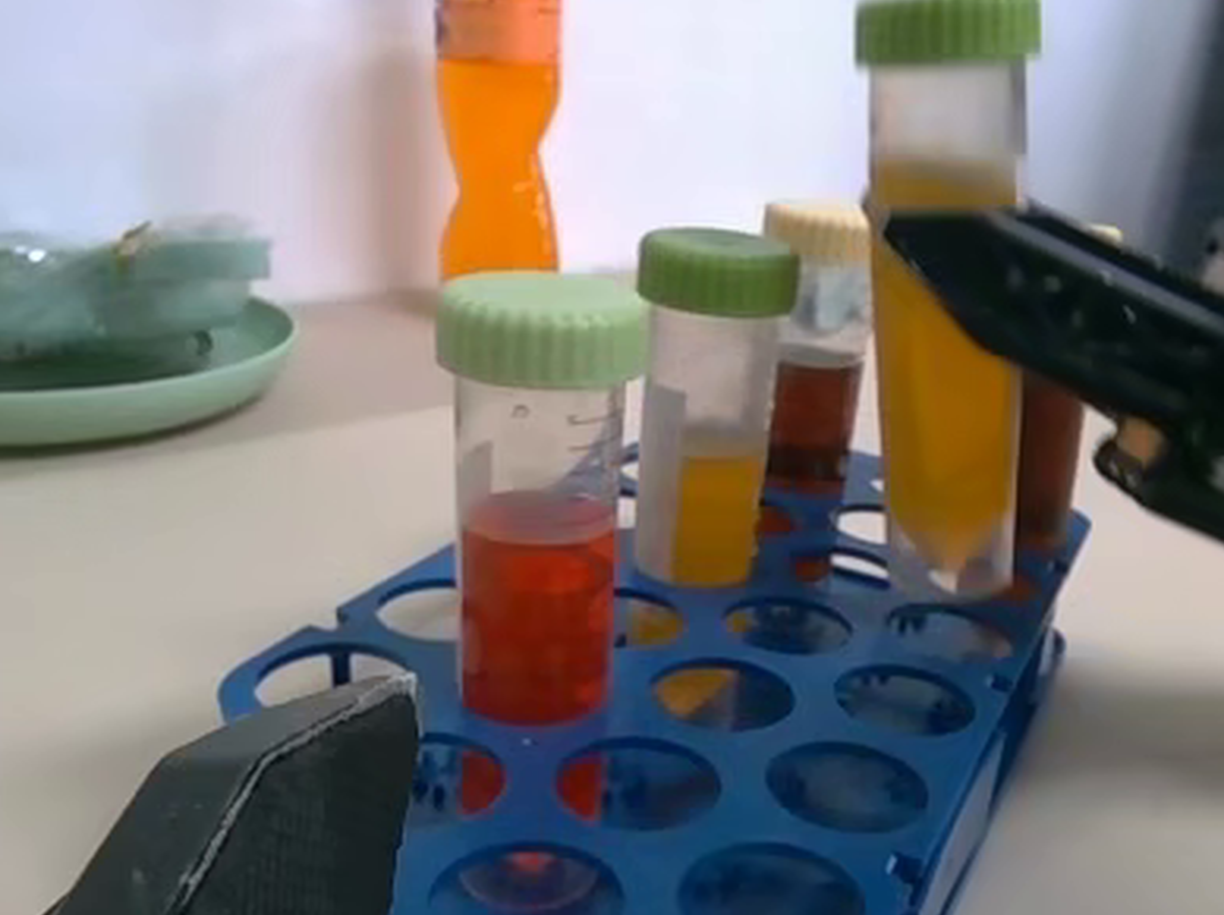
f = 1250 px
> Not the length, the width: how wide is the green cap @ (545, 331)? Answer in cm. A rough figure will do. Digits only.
3
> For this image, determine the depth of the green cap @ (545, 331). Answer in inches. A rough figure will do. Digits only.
7
